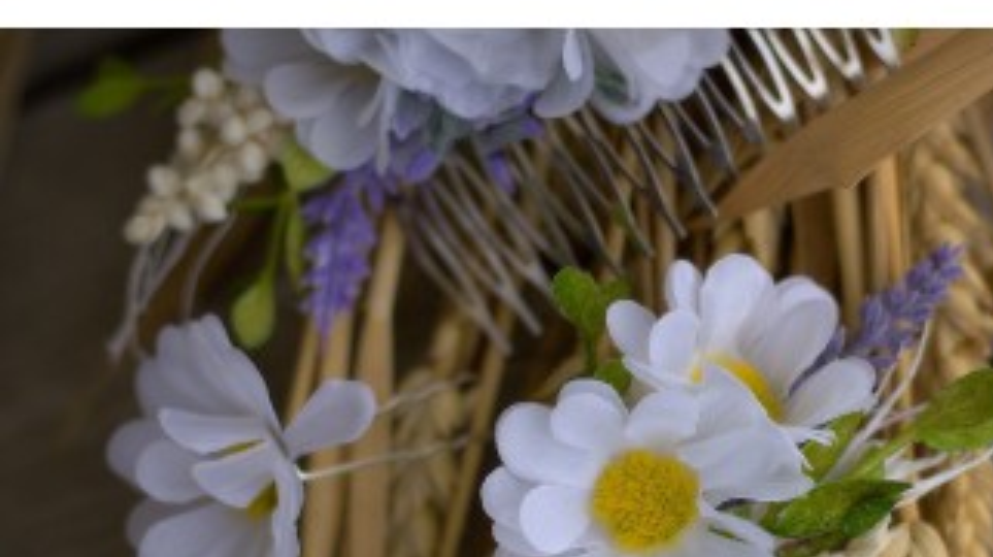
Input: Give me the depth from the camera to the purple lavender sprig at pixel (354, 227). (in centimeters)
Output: 35.9 centimeters or so.
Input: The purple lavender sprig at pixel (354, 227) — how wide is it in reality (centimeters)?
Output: It measures about 1.1 centimeters.
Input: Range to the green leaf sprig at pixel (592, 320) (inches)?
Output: Close to 12.4 inches.
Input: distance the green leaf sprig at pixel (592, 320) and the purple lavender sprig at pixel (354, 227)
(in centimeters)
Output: 5.7 centimeters or so.
